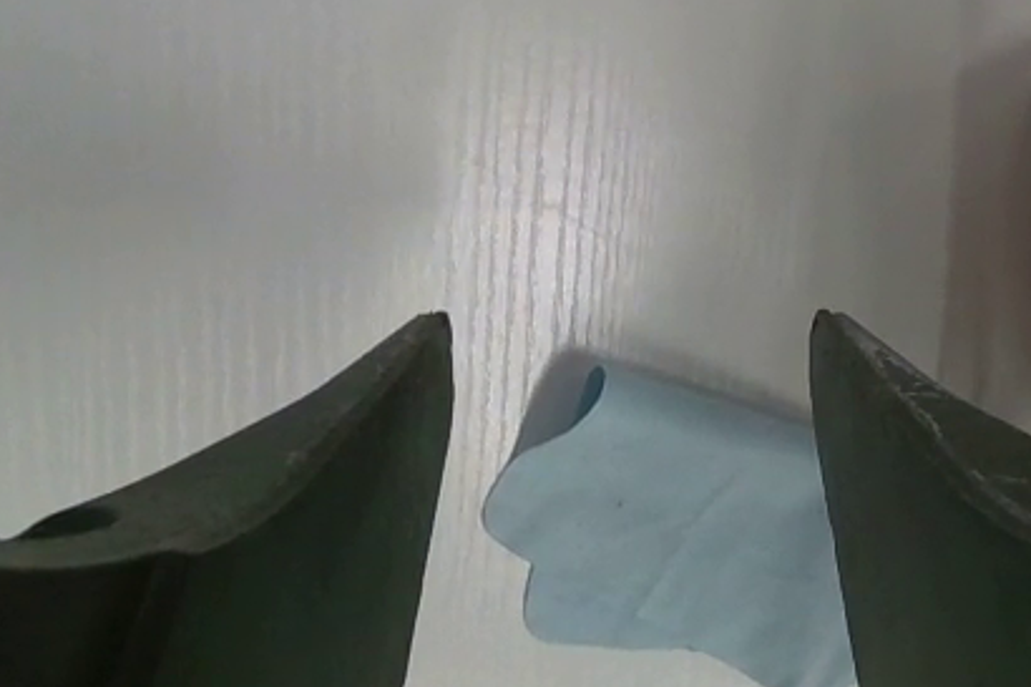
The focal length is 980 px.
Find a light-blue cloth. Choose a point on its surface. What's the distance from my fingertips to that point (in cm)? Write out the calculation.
Where the fingertips would meet: at (620, 330), depth ~ 14.9 cm
Light-blue cloth: at (670, 524), depth ~ 25.0 cm
Ahead = object depth - fingertip depth = 25.0 - 14.9 = 10.1 cm
Right of the fingertips ~ 1.2 cm
Down from the fingertips ~ 6.2 cm
Distance = sqrt(ahead**2 + right**2 + down**2) = sqrt(10.1**2 + 1.2**2 + 6.2**2) = 11.9 cm
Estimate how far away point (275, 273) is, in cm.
19.8
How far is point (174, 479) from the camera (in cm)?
8.5
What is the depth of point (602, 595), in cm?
24.4
